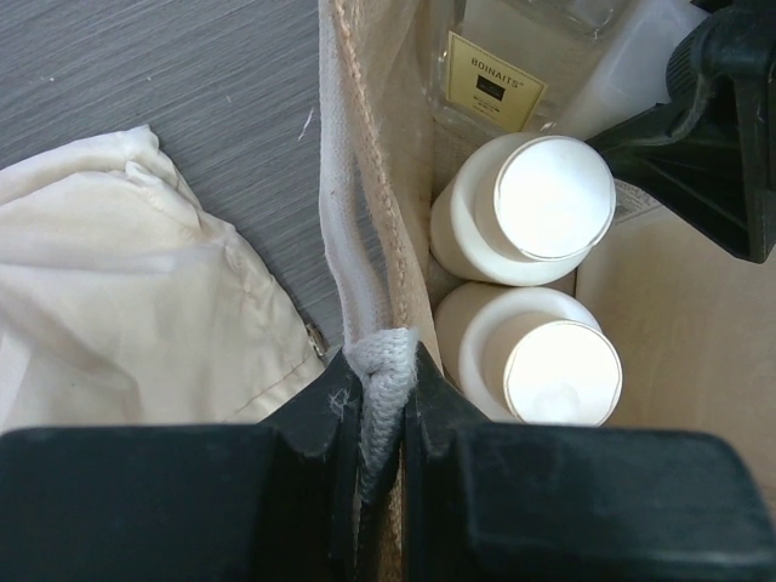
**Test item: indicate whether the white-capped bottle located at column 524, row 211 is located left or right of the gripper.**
right

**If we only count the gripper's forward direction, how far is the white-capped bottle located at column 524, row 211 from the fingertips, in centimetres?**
5.2

